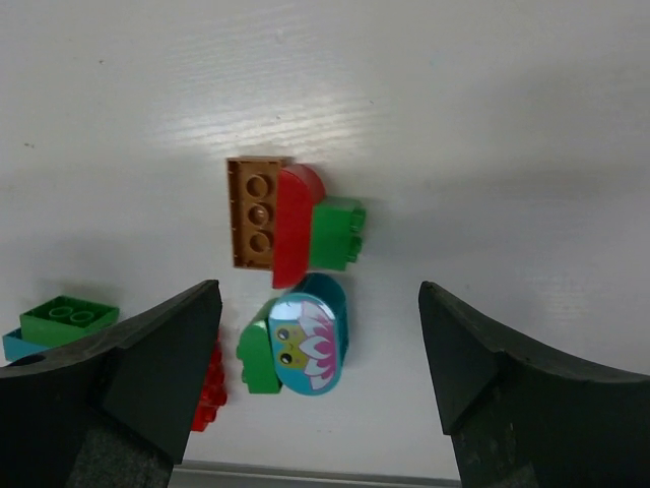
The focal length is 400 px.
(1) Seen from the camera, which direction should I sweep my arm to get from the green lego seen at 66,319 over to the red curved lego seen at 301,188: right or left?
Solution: Right.
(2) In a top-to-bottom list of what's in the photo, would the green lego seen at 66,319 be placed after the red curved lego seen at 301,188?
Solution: Yes.
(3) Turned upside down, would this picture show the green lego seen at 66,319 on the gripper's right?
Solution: Yes.
